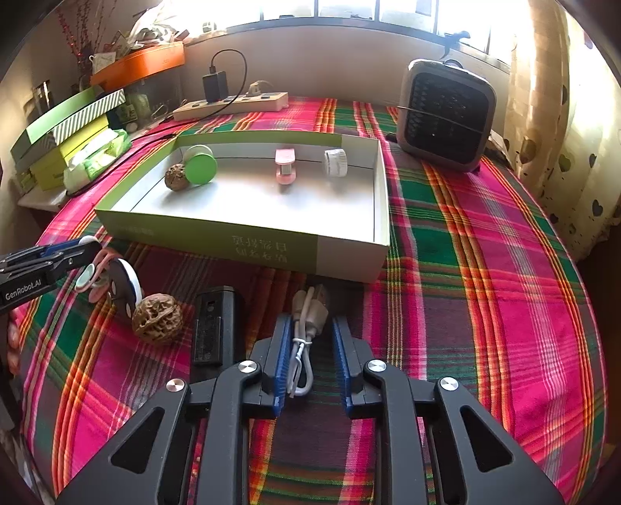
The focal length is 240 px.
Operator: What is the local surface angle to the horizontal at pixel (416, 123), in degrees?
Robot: 86
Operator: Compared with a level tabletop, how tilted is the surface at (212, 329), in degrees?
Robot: 9
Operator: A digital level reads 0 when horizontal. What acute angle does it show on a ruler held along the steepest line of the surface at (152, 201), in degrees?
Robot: 2
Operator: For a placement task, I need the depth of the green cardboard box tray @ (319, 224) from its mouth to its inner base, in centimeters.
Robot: 3.7
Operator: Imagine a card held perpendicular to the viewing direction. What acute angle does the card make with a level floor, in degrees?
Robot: 41
